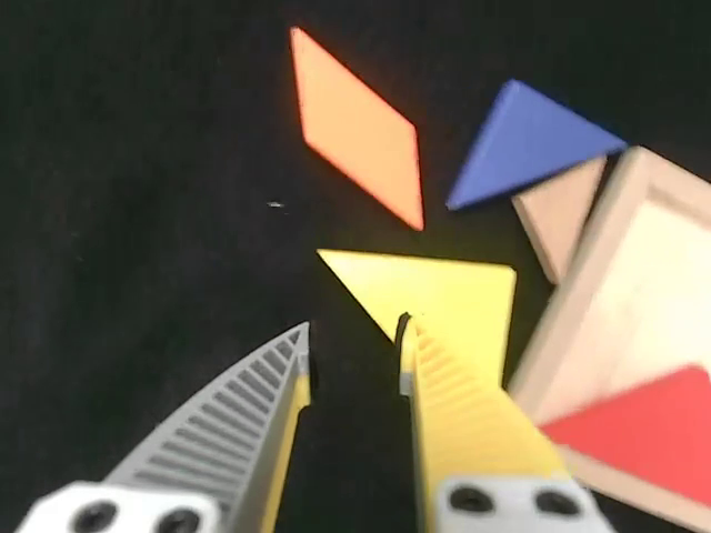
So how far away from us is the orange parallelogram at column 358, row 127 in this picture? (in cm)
16.7 centimeters
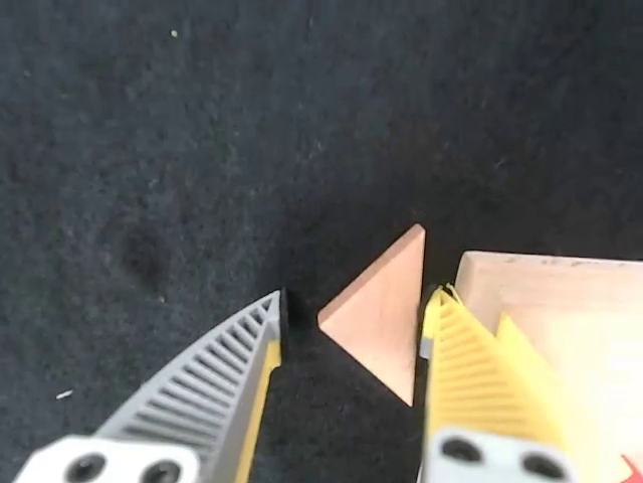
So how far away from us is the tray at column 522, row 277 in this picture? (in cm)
10.9 centimeters
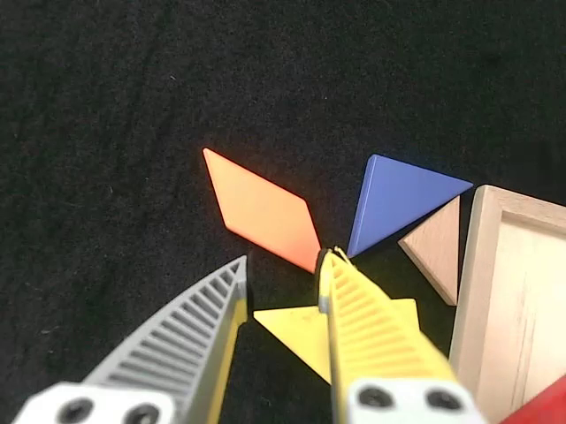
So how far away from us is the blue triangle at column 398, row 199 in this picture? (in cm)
17.4 centimeters
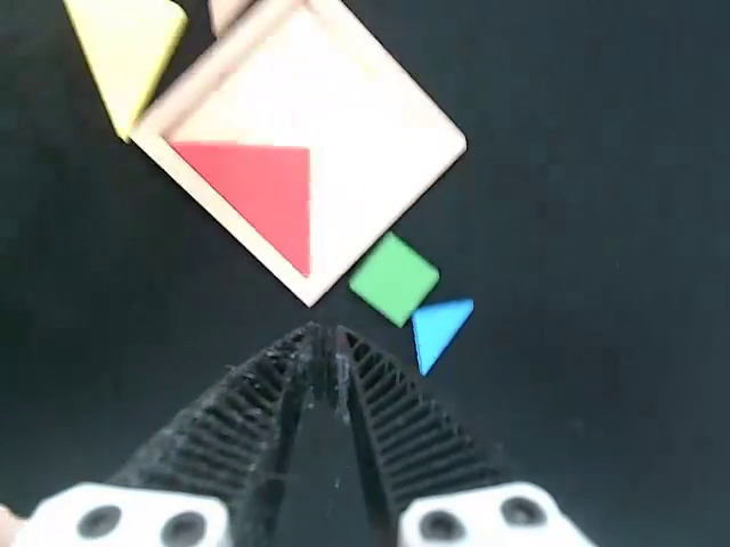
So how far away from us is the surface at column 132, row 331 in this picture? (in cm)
27.0 centimeters
